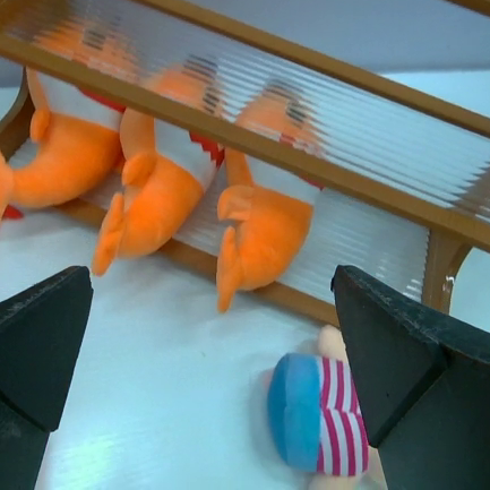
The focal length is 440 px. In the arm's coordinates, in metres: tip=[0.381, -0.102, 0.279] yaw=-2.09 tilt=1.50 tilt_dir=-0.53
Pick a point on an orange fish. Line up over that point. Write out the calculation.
Orange fish: at (76, 122)
Where the gripper would land: (172, 427)
Error right in the picture ≈ -0.112 m
Error up in the picture ≈ 0.241 m
Picture right, in the arm's axes = (cos(yaw), sin(yaw)) = (cos(-2.09), sin(-2.09)) = (-0.496, -0.868)
Picture up, in the arm's axes = (-sin(yaw), cos(yaw)) = (0.868, -0.496)
Move = error right × picture right + error up × picture up = -0.112 × (-0.496, -0.868) + 0.241 × (0.868, -0.496) = (0.265, -0.022) m
Goal = tip + move = (0.381, -0.102) + (0.265, -0.022) = (0.646, -0.124) m
Distance to move = √(0.265² + (-0.022)²) = 0.266 m
Lined up to begin with (within 0.02 m)? 0.266 ≥ 0.02, so no
